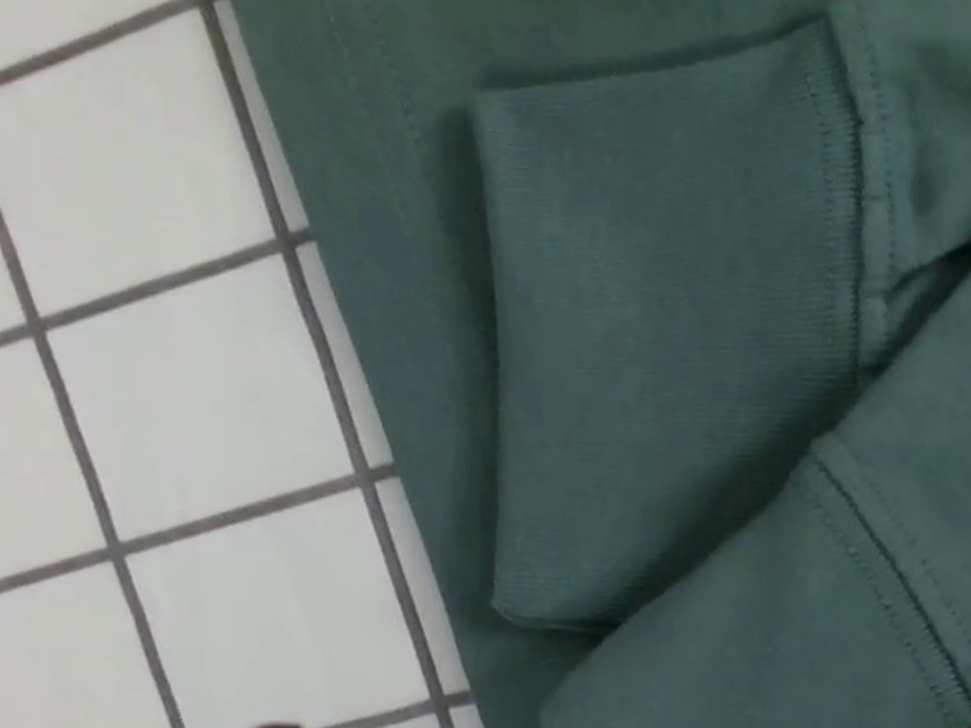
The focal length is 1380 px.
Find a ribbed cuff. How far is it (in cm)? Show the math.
Position in the image: (673, 175)
Edges: (665, 68), (683, 571)
Span in pixels = √((683 − 665)² + (571 − 68)²) = 503 px
Physical span ≈ 7.7 cm
Depth = focal length × physical span / span in pixels = 1380 × 7.7 / 503 = 21.1 cm
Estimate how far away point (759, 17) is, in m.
0.203
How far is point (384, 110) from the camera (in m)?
0.214
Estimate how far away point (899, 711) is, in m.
0.209
